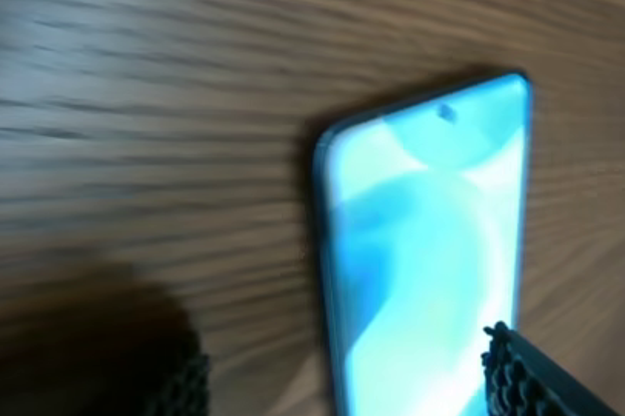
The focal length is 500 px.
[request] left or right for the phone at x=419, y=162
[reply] Hmm, right.
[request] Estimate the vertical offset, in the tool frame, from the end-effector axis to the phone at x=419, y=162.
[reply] It's 26 millimetres up.
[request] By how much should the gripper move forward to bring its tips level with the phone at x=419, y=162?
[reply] About 34 millimetres, forward only.
